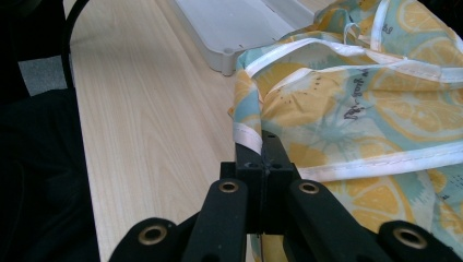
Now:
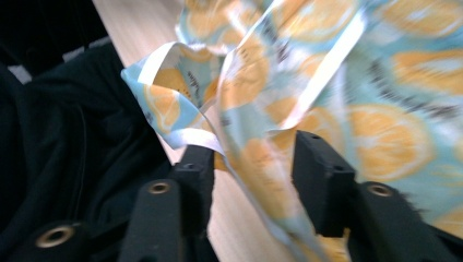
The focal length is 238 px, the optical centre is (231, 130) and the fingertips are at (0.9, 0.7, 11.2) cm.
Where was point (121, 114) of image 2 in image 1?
[69, 175]
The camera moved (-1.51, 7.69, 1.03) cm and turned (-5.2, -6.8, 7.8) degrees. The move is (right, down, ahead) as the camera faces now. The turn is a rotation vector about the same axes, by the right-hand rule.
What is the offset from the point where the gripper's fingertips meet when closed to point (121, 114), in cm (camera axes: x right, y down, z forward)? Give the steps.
Match in image 1: (69, 175)
Lens distortion: small
Corrected for the turn = (69, 175) rotated by (5.2, 6.8, -7.8) degrees = (115, 169)
Parallax in y = 169 - 114 = 55 px
Pixels from centre = 169 - 130 = 39 px
Depth = (focal length * move down - pixels from centre * move ahead) / parallax = (238 * 7.69 - 39 * 1.03) / 55 = (1830.22 - 40.17) / 55 = 1790.05 / 55 = 32.5 cm
Right of the camera = (x - centre x) * depth / focal length = (121 - 231) * 32.5 / 238 = -15.0 cm
Down from the camera = (y - centre y) * depth / focal length = (114 - 130) * 32.5 / 238 = -2.2 cm
From the fingertips = (right, down, depth) - fingertips = (-15.0, -2.2, 32.5) - (0.9, 0.7, 11.2) = (-15.9, -2.9, 21.3) cm
Between the fingers? no
